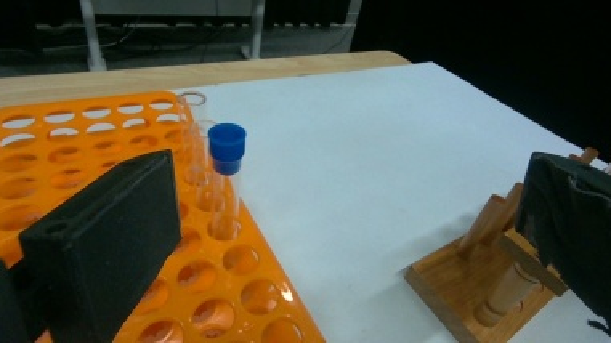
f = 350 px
<question>State whether the wooden stand at pixel <485, 300> lies to the right or left of the orange plastic rack at pixel <220, 297> as seen in the image.
[1] right
[2] left</question>
<answer>1</answer>
<question>The blue cap at pixel <225, 133> is the target. Which way does the wooden stand at pixel <485, 300> have to move in the image to reach it, right or left?
[1] left
[2] right</question>
<answer>1</answer>
<question>Toward the wooden stand at pixel <485, 300> in the image: is the blue cap at pixel <225, 133> moved up or down?
[1] down
[2] up</question>
<answer>1</answer>
